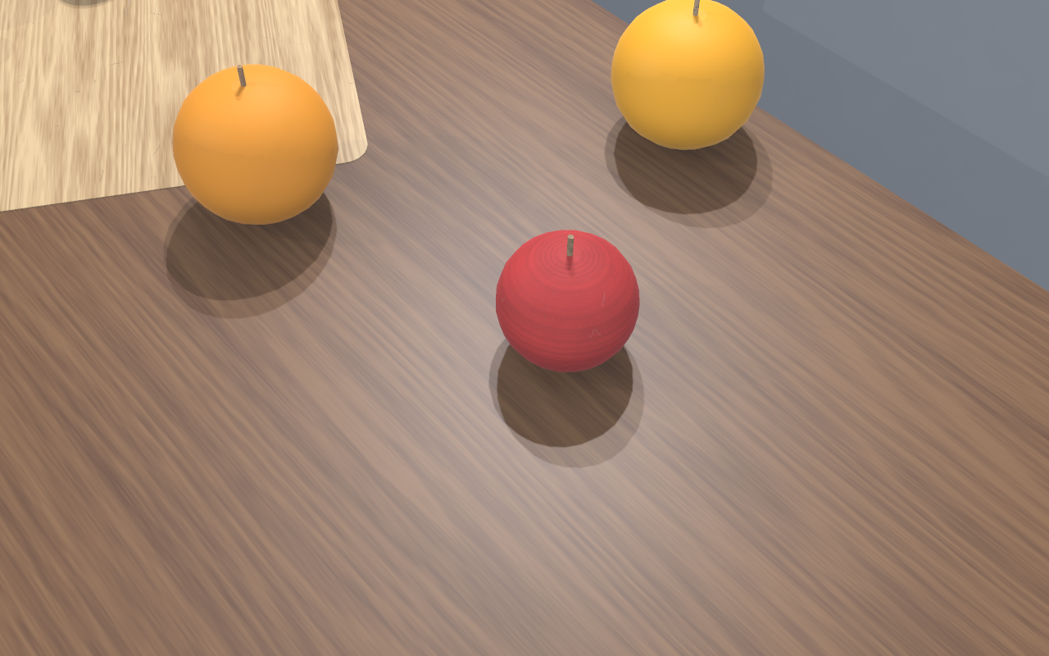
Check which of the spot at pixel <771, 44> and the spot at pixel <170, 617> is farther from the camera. The spot at pixel <771, 44> is the more distant one.
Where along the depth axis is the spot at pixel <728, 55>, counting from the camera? I'd estimate 559 millimeters.
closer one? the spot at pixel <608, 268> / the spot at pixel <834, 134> It's the spot at pixel <608, 268>.
